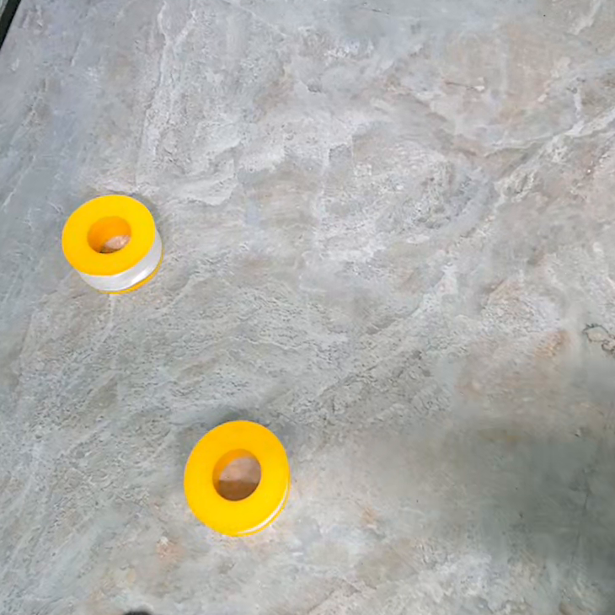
### What's the grasp width for the yellow sealing tape spool seen at [239, 439]? [cm] No need to be exact.
6 centimetres

